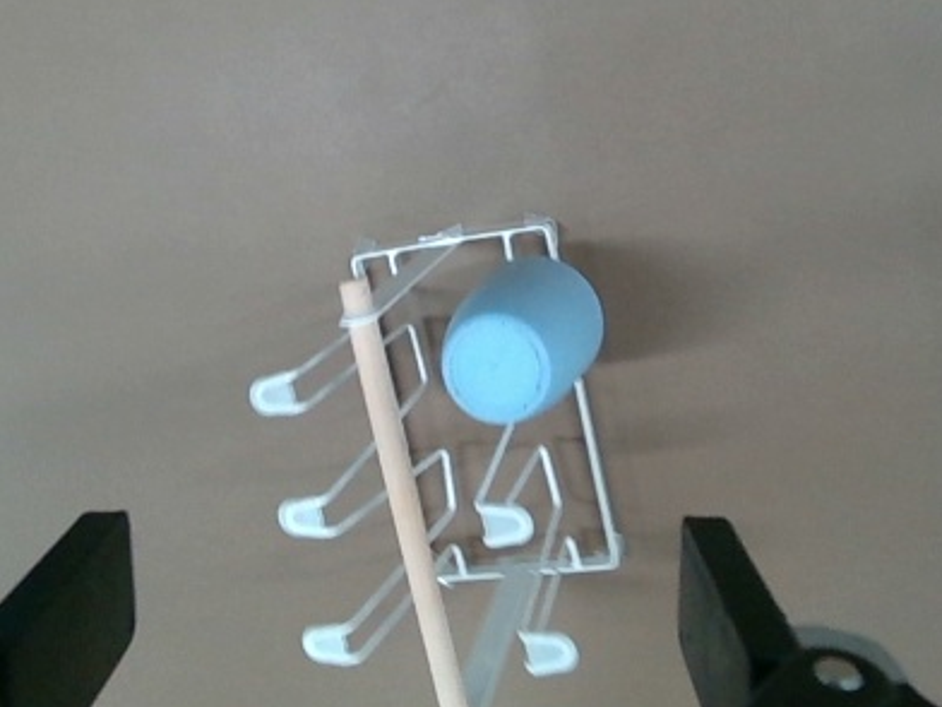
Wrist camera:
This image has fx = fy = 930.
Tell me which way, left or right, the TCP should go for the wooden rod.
left
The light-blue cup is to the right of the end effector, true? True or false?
true
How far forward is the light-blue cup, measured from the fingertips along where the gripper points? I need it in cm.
roughly 25.9 cm
